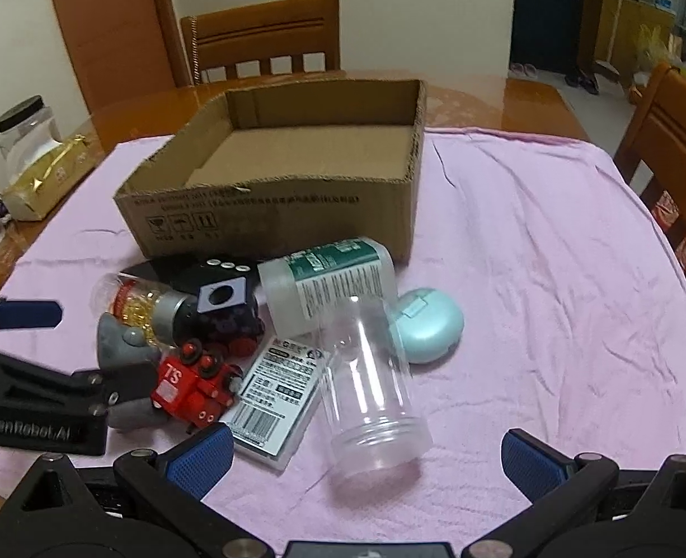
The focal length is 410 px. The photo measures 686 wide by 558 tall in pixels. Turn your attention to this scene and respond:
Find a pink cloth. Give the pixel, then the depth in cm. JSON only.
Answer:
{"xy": [540, 295], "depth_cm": 29.1}

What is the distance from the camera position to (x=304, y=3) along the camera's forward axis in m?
0.817

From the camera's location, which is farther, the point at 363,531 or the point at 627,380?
the point at 627,380

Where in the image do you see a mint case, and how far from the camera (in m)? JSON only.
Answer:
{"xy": [428, 323], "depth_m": 0.262}

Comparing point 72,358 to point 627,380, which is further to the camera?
point 72,358

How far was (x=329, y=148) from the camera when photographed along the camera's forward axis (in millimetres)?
457

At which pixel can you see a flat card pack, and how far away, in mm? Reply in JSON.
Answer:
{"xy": [277, 391], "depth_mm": 250}

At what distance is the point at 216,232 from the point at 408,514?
0.256 metres

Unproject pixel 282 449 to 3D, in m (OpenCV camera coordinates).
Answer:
(-0.036, 0.097, 0.224)

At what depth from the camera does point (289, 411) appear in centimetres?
24.0

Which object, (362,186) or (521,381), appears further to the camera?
(362,186)

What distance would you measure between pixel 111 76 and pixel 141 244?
1.782 metres

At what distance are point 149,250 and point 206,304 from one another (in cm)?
14.7

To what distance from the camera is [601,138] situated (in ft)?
6.742

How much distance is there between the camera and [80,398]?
0.142m

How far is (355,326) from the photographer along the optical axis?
264mm

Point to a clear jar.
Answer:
(369, 391)

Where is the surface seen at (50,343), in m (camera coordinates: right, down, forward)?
(-0.271, 0.049, 0.312)

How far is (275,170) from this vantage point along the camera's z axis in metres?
0.430

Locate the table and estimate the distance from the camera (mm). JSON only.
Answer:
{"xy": [529, 99], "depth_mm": 575}

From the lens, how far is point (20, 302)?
203 millimetres

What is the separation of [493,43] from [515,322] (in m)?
2.069
